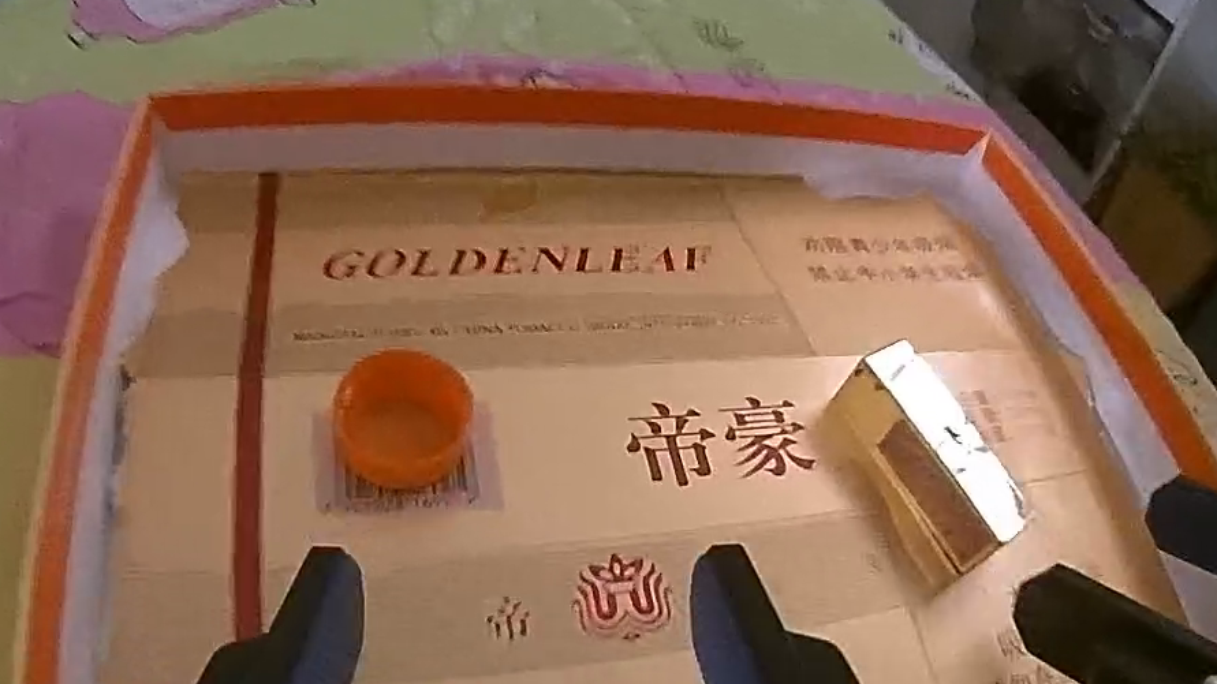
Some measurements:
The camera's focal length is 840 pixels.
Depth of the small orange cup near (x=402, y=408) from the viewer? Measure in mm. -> 186 millimeters.
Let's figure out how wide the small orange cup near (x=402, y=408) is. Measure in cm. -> 3.0 centimeters.
